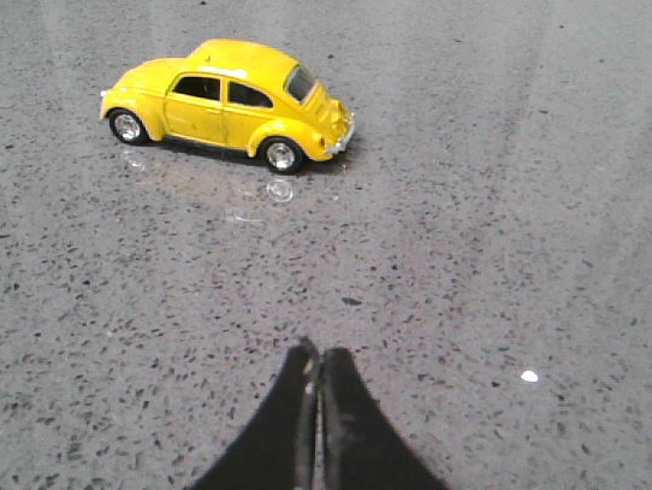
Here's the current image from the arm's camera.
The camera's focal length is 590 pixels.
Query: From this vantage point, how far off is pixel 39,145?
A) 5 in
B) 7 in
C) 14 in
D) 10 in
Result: D)
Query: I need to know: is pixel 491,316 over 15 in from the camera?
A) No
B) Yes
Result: A)
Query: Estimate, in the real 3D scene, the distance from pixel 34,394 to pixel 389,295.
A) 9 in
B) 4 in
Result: B)
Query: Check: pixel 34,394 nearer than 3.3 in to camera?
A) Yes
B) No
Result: B)
